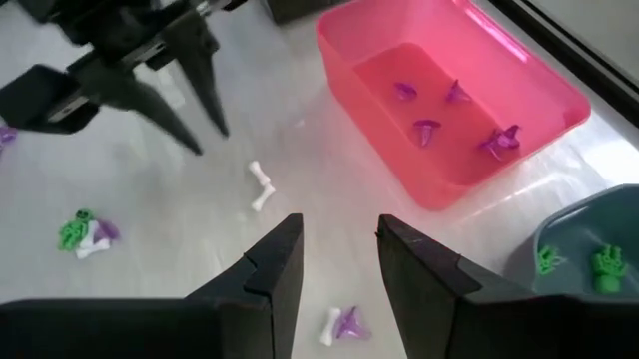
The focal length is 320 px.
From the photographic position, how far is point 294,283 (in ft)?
0.268

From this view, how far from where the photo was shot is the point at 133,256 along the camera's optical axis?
25.4 cm

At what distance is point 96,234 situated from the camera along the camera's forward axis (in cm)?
25.6

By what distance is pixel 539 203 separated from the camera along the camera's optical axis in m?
0.255

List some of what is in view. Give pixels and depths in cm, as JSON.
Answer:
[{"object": "white bone", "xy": [264, 195], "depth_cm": 26.8}]

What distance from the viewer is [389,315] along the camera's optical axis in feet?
0.742

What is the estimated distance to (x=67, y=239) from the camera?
25.1 centimetres

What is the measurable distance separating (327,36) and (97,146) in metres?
0.236

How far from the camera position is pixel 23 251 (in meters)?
0.260

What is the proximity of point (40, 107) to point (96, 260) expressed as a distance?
12.2 centimetres

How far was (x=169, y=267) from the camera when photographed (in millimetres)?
248

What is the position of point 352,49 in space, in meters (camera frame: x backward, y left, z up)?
(-0.308, -0.033, 0.122)

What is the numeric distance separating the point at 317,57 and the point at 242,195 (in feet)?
0.547

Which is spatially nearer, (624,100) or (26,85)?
(26,85)

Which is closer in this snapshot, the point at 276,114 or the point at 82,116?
the point at 82,116

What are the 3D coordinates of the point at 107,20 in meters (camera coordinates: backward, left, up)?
(-0.197, 0.129, 0.096)

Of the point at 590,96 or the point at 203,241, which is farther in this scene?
the point at 590,96

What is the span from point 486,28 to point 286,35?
19.8 cm
